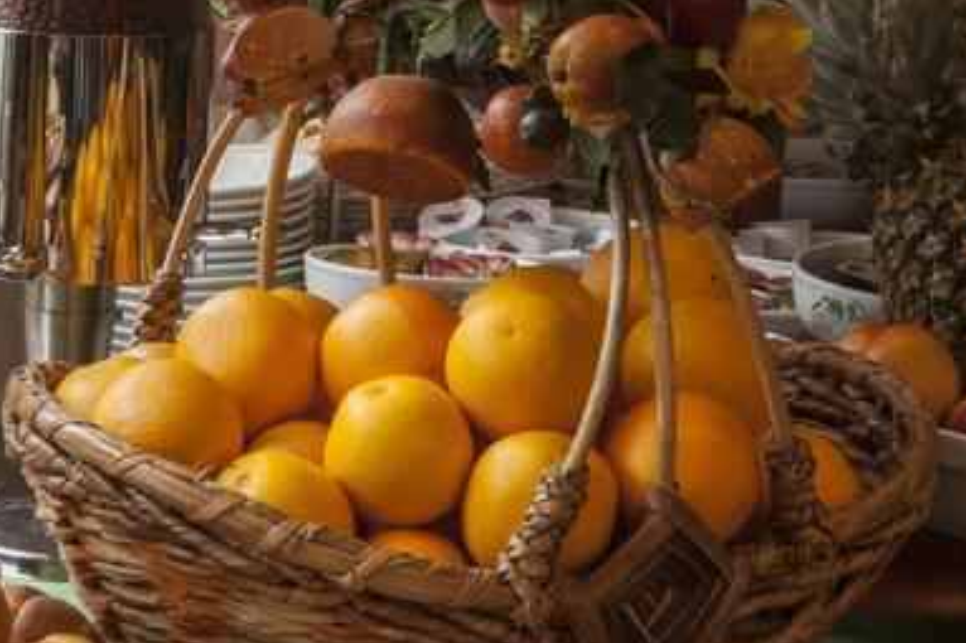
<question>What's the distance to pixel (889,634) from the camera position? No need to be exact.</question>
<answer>3.0 metres or so.</answer>
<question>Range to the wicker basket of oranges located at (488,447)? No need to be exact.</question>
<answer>2.7 metres.</answer>
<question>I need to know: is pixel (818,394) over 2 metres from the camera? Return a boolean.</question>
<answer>True</answer>
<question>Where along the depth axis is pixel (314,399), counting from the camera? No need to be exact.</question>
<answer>Somewhere near 2.8 metres.</answer>
